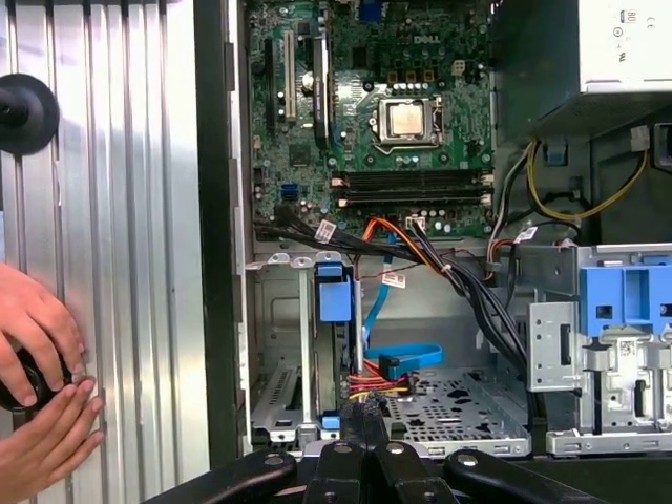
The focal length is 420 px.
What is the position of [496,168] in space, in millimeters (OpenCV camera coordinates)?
(168, -93, 432)

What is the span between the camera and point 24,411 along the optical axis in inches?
15.93

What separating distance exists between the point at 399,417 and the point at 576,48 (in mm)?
302

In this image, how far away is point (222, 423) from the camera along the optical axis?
10.60 inches

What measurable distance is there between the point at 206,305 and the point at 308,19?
316 mm

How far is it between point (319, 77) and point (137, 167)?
224 millimetres

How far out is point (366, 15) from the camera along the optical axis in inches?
16.36

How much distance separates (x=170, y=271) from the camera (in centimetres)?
44.4

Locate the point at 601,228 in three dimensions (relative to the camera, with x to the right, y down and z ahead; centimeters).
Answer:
(26.8, -3.0, 41.4)

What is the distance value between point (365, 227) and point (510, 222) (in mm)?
151

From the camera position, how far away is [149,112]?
1.446ft

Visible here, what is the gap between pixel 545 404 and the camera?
1.046 feet

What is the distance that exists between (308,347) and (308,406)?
0.042 meters

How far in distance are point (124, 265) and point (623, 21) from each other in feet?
1.579

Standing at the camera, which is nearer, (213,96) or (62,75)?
(213,96)

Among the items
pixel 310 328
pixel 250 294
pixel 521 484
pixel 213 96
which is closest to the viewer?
pixel 521 484

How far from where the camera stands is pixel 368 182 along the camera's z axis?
414mm

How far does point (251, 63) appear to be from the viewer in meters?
0.421

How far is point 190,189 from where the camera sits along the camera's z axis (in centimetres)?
44.2

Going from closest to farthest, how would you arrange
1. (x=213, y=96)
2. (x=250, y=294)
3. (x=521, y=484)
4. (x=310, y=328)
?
(x=521, y=484) < (x=213, y=96) < (x=310, y=328) < (x=250, y=294)

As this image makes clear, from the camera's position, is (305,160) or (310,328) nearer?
(310,328)

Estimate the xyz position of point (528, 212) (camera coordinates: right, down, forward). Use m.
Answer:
(0.200, -0.047, 0.428)
